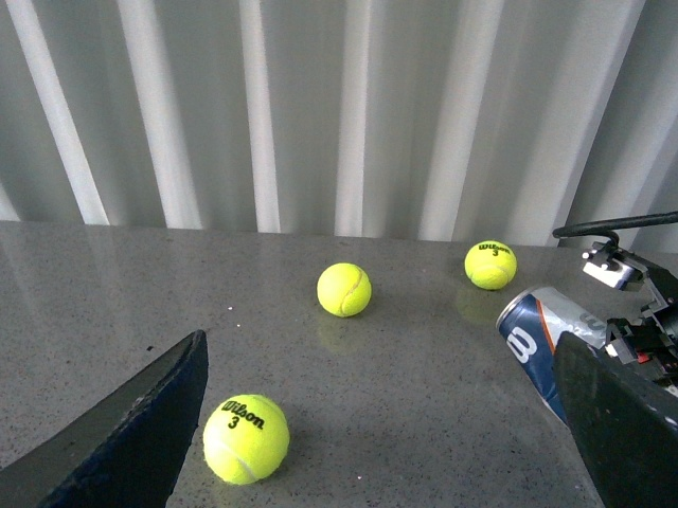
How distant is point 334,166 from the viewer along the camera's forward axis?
0.664m

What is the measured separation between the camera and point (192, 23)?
1.839 feet

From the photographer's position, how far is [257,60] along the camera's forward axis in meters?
0.567

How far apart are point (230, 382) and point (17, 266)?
0.403m

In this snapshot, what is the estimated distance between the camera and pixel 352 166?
652mm

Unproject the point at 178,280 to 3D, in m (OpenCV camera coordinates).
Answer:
(-0.223, 0.029, 0.587)

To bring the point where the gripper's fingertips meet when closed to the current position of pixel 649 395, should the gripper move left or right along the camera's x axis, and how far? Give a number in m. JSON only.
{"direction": "right", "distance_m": 0.048}

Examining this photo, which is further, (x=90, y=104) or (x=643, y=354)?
(x=90, y=104)

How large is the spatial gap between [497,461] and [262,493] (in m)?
0.204

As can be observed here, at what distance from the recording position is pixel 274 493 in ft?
1.105

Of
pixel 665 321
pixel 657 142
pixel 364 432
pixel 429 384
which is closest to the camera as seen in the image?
pixel 665 321

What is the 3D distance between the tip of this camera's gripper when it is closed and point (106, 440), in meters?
0.058

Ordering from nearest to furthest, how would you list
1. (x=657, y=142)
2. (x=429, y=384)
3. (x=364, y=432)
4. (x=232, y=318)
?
(x=364, y=432) < (x=429, y=384) < (x=232, y=318) < (x=657, y=142)

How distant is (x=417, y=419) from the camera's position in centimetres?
40.6

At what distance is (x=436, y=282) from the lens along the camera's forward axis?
2.037ft

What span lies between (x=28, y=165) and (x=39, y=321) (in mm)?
337

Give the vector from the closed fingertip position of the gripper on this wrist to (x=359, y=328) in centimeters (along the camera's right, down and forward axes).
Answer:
(1.7, 6.2, 41.7)

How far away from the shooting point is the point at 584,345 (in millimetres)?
92

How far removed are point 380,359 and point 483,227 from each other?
367mm

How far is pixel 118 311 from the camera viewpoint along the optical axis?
52.2 cm

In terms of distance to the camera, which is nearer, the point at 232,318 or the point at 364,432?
the point at 364,432

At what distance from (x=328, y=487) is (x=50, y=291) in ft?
1.475

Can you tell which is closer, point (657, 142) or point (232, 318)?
point (232, 318)

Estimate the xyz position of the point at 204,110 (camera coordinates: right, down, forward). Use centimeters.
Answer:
(-19.9, -22.4, 62.9)

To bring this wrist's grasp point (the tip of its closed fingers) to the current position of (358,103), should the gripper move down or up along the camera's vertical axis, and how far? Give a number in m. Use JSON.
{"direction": "up", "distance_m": 0.244}

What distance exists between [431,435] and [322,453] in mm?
103

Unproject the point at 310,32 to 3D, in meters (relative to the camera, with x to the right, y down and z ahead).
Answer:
(-0.037, -0.306, 0.563)
